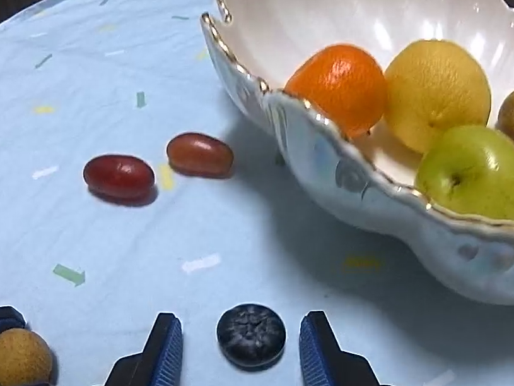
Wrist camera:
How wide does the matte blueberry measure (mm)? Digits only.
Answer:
22
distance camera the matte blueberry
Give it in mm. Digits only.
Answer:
117
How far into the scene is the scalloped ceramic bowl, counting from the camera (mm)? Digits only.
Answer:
87
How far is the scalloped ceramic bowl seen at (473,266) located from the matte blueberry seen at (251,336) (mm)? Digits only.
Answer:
68
